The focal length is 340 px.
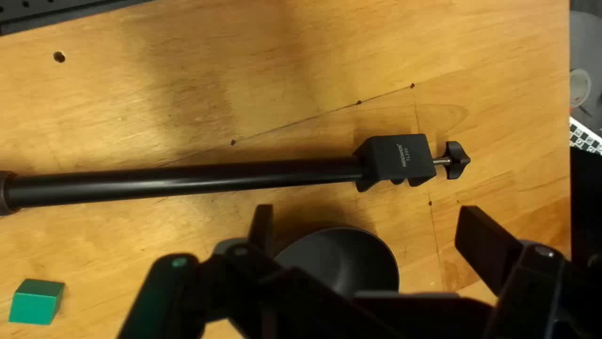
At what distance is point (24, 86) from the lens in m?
0.30

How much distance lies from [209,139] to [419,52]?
0.821ft

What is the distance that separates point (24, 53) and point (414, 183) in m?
0.39

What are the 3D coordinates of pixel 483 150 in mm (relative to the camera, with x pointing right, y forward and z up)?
(234, 446, 27)

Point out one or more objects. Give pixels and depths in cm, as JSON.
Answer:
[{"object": "clamp", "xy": [188, 181], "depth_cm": 31.5}]

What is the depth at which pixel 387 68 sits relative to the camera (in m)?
0.38

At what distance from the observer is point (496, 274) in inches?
5.11

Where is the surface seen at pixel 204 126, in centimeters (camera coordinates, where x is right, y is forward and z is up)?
(-9.8, 34.5, 4.4)

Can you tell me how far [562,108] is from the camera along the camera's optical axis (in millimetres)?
465

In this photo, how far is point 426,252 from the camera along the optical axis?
464mm

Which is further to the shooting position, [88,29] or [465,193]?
[465,193]

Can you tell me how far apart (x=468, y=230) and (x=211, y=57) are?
10.86 inches

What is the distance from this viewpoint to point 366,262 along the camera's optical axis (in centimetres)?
40.2

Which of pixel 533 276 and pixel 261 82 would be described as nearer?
pixel 533 276

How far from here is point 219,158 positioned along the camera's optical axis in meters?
0.36

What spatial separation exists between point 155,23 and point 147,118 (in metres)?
0.09

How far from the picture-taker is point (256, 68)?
1.130 ft

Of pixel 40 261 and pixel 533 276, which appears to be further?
pixel 40 261
